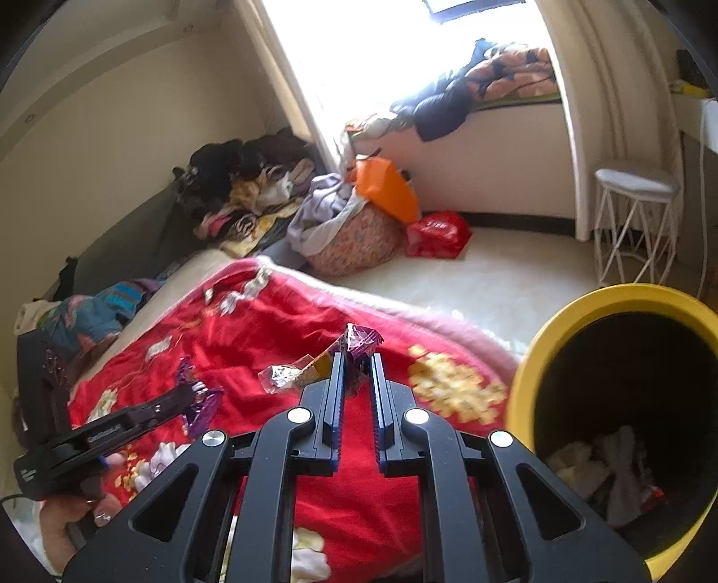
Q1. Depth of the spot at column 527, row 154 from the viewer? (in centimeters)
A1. 96.3 centimeters

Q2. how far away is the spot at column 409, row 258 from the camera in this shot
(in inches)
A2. 57.7 inches

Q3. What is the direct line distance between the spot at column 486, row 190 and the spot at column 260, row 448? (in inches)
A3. 59.3 inches

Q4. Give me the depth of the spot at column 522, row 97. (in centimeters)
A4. 78.3 centimeters

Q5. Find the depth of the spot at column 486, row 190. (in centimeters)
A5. 126.0 centimeters

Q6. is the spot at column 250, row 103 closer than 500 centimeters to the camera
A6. yes

